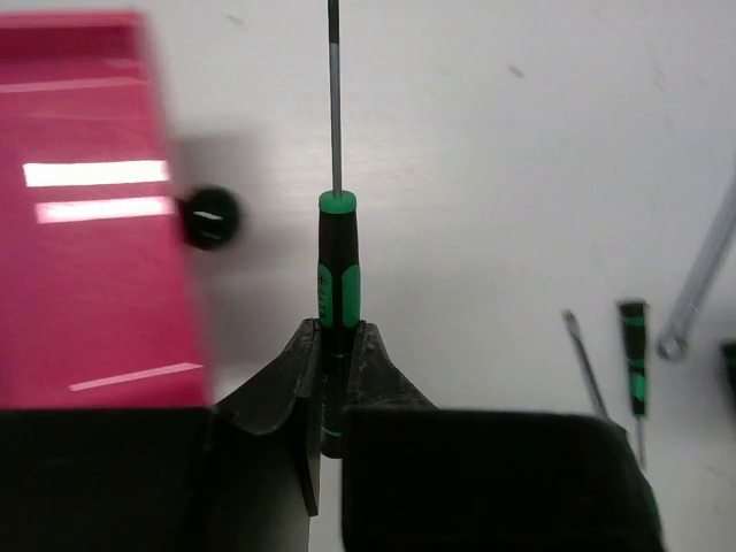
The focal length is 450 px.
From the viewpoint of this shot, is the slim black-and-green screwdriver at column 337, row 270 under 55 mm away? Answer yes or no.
no
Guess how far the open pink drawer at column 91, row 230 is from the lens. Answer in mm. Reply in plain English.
Maybe 208 mm.
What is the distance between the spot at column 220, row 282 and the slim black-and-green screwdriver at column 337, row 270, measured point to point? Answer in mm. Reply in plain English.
Close to 231 mm.
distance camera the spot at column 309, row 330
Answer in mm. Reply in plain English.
The depth is 133 mm.
